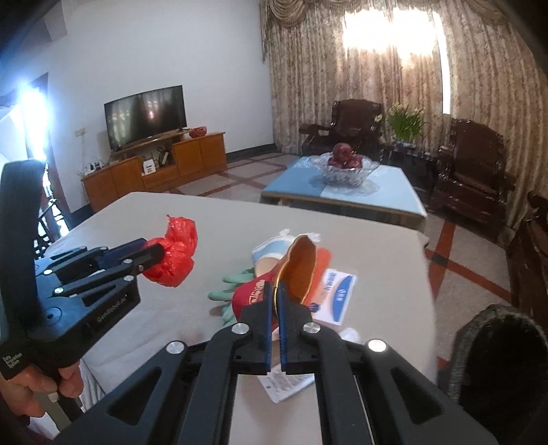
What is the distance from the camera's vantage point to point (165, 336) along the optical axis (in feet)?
0.89

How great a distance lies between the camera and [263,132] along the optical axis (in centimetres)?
376.2

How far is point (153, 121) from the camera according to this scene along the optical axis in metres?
2.18

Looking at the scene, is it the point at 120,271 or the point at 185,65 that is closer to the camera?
the point at 120,271

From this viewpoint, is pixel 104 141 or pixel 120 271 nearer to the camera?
pixel 120 271

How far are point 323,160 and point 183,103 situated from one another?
8.697ft

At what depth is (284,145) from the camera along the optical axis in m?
3.85

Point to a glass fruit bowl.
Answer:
(346, 172)

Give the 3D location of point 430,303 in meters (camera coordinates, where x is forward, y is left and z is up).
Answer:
(0.281, -0.273, -0.122)

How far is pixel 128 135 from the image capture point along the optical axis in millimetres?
2025

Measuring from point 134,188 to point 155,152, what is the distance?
0.64 meters

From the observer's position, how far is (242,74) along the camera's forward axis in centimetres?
291.7

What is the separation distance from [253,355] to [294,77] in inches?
156.98

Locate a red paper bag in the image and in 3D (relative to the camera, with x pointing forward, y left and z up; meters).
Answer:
[254,291], at (0.168, 0.017, -0.048)

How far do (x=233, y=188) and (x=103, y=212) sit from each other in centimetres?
167.4

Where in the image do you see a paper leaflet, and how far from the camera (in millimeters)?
[285, 387], 207 millimeters

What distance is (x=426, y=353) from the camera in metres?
0.21

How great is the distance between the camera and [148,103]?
79.53 inches

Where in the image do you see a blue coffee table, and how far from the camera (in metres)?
[394,192], 0.694 metres

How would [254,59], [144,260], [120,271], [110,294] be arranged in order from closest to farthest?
[110,294] < [120,271] < [144,260] < [254,59]

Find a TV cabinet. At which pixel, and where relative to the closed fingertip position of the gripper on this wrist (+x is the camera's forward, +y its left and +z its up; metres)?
[154, 168], offset (2.312, 1.630, 0.924)

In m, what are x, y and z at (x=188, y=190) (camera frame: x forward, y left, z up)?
(2.451, 1.074, 0.538)
